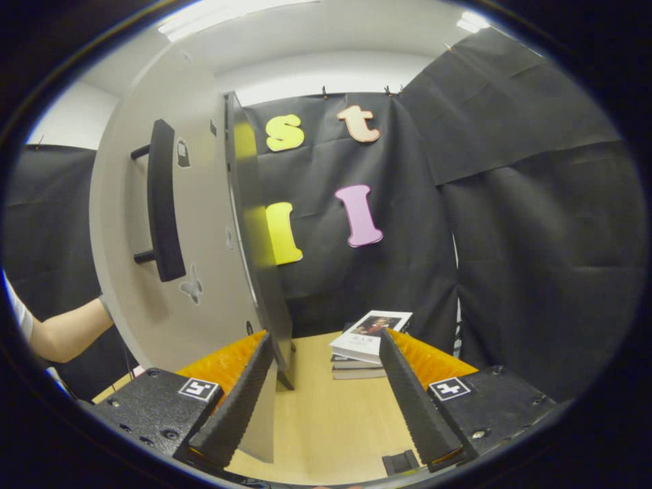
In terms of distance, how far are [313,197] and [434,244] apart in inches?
26.65

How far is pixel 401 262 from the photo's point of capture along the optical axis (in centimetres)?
106.2

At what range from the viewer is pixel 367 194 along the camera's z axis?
1052mm

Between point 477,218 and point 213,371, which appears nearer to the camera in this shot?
point 213,371

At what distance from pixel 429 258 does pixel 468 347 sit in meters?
0.635

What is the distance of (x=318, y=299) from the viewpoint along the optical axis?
1.076 meters

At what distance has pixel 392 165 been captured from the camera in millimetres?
1048

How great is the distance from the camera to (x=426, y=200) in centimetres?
101.9

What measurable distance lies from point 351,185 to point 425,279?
0.673m

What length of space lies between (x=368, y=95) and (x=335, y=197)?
795mm

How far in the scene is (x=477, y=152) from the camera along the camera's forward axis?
27.04 inches

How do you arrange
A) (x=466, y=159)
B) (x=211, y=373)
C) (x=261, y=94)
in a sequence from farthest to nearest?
(x=261, y=94), (x=466, y=159), (x=211, y=373)

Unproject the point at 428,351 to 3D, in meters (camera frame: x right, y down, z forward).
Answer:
(0.061, 0.071, 0.104)

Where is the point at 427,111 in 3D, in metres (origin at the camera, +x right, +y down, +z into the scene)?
(0.521, -0.780, 0.832)

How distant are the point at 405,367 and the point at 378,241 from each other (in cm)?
100.0

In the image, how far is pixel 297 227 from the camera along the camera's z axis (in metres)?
1.065

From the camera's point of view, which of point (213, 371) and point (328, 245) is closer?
point (213, 371)

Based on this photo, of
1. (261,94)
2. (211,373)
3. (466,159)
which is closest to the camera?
(211,373)

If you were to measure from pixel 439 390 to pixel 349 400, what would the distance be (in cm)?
61.3

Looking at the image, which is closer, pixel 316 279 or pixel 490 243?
pixel 490 243

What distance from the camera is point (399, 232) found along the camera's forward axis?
1.058 meters

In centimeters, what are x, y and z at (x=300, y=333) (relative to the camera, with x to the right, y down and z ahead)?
(-13.8, 55.1, 109.2)

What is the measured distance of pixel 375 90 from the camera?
1.039 meters
